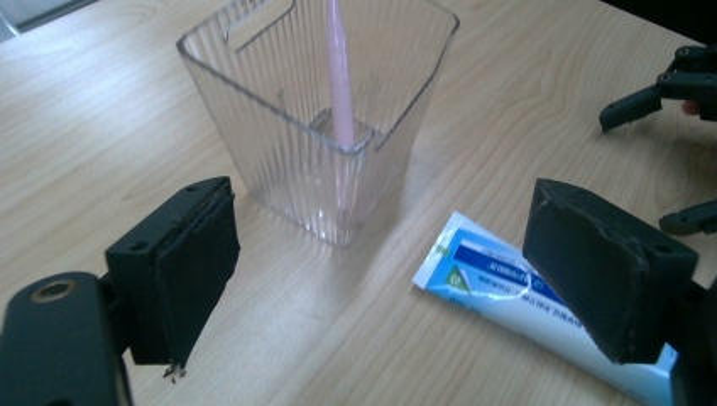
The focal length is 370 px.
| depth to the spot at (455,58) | 33.6 cm |
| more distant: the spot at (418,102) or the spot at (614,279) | the spot at (418,102) |
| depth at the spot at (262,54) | 20.1 cm |
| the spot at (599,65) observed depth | 34.6 cm |
